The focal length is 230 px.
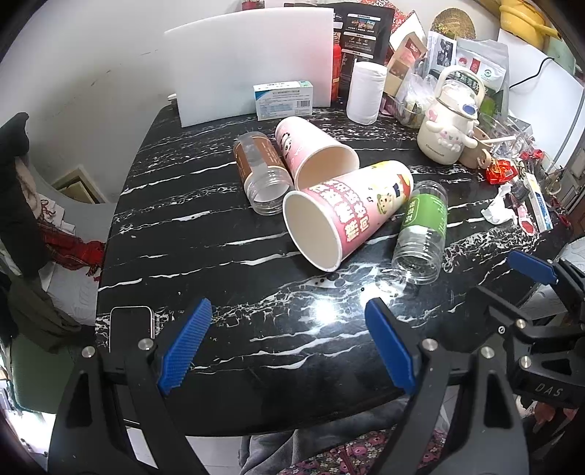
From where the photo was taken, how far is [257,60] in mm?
360

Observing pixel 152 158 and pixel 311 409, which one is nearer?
pixel 311 409

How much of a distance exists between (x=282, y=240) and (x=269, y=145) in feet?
0.440

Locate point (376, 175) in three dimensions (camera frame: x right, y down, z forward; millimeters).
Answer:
(99, -66, 233)

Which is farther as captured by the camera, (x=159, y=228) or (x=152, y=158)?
(x=152, y=158)

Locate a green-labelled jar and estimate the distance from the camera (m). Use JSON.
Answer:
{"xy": [425, 228], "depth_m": 0.210}

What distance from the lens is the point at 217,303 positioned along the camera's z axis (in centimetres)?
23.1

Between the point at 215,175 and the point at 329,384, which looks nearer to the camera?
the point at 329,384

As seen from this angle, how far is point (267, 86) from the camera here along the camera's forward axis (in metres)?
0.386

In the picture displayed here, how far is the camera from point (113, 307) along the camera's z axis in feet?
0.725

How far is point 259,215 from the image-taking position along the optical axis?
0.295 metres

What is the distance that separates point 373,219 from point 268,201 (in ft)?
0.421

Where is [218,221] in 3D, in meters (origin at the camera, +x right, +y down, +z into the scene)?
(-0.093, -0.017, 0.291)

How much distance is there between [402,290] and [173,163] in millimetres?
423

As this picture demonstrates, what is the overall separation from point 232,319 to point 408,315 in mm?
195

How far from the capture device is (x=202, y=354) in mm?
199

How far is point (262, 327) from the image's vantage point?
0.713ft

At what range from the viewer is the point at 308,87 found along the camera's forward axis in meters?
0.387

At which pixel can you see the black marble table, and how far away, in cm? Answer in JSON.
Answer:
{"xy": [204, 227], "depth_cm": 28.7}
